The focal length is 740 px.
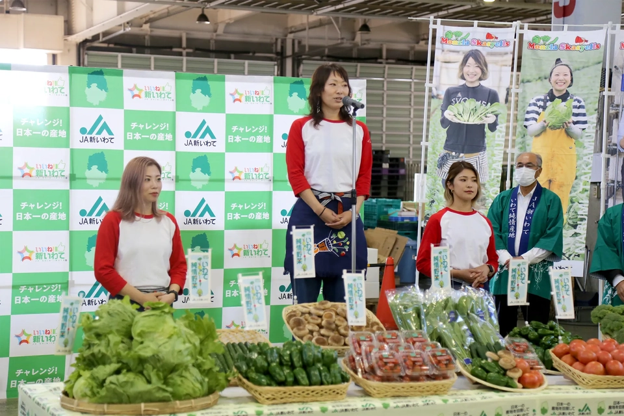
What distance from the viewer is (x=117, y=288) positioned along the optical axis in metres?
3.31

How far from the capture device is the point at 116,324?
7.39ft

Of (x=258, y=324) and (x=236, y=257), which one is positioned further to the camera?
(x=236, y=257)

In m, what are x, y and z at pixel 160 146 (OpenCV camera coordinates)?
(-0.94, -0.38, 4.55)

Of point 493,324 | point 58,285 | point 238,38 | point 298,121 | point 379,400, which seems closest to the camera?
point 379,400

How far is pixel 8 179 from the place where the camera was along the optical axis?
424cm

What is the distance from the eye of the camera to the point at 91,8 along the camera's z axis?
40.3 feet

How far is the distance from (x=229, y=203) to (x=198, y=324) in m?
2.33

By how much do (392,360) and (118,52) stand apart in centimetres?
1214

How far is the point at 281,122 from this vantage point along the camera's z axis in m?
4.79

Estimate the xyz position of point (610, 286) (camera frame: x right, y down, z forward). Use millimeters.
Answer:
(1612, 424, 3988)

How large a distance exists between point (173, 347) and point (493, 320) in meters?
1.48

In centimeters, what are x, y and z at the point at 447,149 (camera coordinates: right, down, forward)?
(91, -39, 496)

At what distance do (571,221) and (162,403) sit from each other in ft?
12.2

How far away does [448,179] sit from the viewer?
363 cm

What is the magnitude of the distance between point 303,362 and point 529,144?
10.4 feet

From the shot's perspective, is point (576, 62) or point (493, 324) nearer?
point (493, 324)

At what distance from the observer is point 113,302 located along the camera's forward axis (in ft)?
7.55

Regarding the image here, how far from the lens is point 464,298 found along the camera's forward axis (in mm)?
3102

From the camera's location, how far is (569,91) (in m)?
5.03

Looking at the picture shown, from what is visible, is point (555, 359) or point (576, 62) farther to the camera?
point (576, 62)

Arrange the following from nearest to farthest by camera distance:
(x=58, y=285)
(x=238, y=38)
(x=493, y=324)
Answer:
(x=493, y=324)
(x=58, y=285)
(x=238, y=38)

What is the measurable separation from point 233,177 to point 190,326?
7.75 feet
